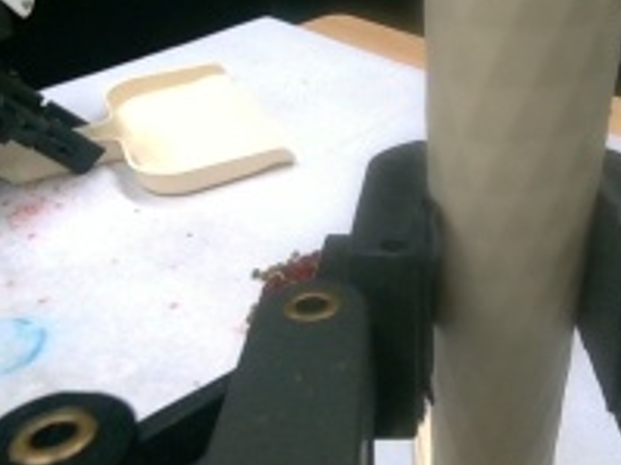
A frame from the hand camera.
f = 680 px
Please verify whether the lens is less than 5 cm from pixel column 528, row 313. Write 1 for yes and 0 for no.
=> 0
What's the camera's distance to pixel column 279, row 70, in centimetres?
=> 61.8 cm
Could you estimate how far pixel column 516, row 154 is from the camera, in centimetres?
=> 7.6 cm
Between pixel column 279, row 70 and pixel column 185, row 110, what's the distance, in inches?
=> 3.9 in
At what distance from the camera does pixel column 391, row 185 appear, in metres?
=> 0.091 m
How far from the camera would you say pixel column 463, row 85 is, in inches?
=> 2.9 in
